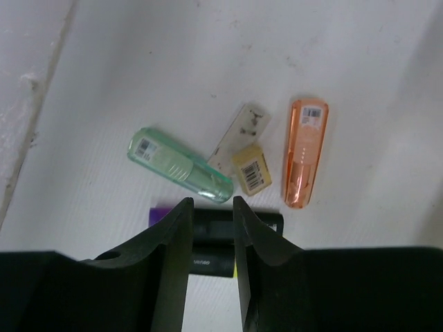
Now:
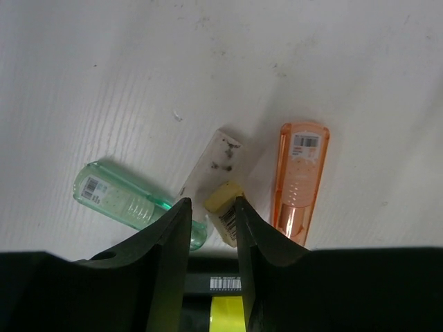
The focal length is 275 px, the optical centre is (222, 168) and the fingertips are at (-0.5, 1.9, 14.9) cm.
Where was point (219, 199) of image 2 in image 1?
[244, 157]
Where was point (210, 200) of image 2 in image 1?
[237, 158]
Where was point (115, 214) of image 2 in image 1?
[162, 169]
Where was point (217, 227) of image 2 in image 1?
[240, 182]
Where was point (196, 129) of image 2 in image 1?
[228, 104]
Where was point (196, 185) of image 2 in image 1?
[227, 146]
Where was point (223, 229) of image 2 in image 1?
[244, 181]
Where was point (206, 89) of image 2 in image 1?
[236, 73]
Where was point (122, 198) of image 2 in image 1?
[168, 156]
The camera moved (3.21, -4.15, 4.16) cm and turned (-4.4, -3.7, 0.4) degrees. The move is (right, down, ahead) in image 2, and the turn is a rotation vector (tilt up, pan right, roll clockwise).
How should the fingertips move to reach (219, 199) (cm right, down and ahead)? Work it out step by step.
In image 1: (244, 157)
Lens distortion: small
With the camera's turn undone = (244, 157) rotated by (4.4, 3.7, -0.4) degrees = (262, 135)
Shift in y = 135 - 199 = -64 px
Pixels from centre = 135 - 168 = -33 px
Depth = (focal length * move down - pixels from centre * move ahead) / shift = (275 * (-4.15) - (-33) * 4.16) / (-64) = (-1141.25 - (-137.28)) / (-64) = -1003.97 / (-64) = 15.7 cm
Right of the camera = (x - centre x) * depth / focal length = (219 - 222) * 15.7 / 275 = -0.2 cm
Down from the camera = (y - centre y) * depth / focal length = (199 - 168) * 15.7 / 275 = 1.8 cm
From the fingertips = (right, down, depth) - fingertips = (-0.2, 1.8, 15.7) - (-0.5, 1.9, 14.9) = (0.3, -0.1, 0.8) cm
Would the fingertips close on that exact spot? maybe
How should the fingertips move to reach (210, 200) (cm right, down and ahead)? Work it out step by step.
In image 1: (237, 158)
Lens distortion: small
With the camera's turn undone = (237, 158) rotated by (4.4, 3.7, -0.4) degrees = (255, 136)
Shift in y = 136 - 200 = -64 px
Pixels from centre = 136 - 168 = -32 px
Depth = (focal length * move down - pixels from centre * move ahead) / shift = (275 * (-4.15) - (-32) * 4.16) / (-64) = (-1141.25 - (-133.12)) / (-64) = -1008.13 / (-64) = 15.8 cm
Right of the camera = (x - centre x) * depth / focal length = (210 - 222) * 15.8 / 275 = -0.7 cm
Down from the camera = (y - centre y) * depth / focal length = (200 - 168) * 15.8 / 275 = 1.8 cm
From the fingertips = (right, down, depth) - fingertips = (-0.7, 1.8, 15.8) - (-0.5, 1.9, 14.9) = (-0.2, -0.1, 0.9) cm
Would the fingertips close on that exact spot? maybe
